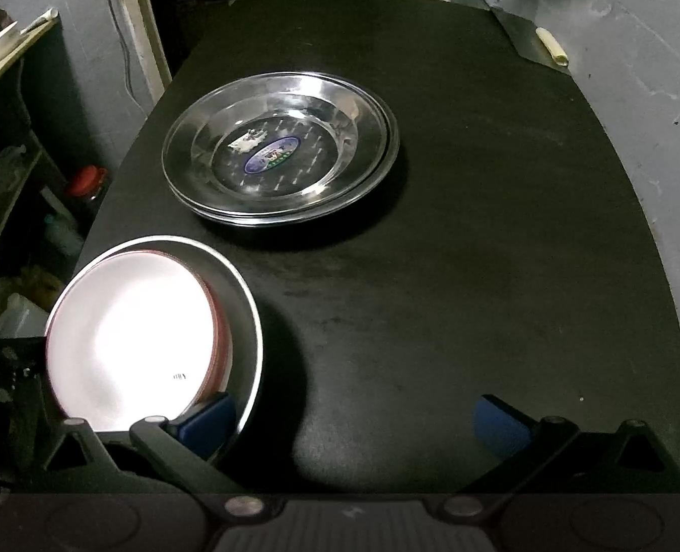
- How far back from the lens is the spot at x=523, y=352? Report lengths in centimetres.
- 20.6 centimetres
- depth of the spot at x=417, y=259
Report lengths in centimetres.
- 23.4 centimetres
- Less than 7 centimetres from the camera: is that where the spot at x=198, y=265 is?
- No
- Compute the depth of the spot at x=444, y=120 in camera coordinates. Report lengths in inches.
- 12.0 inches
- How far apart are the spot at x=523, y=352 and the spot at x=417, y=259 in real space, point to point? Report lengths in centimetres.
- 8.9 centimetres
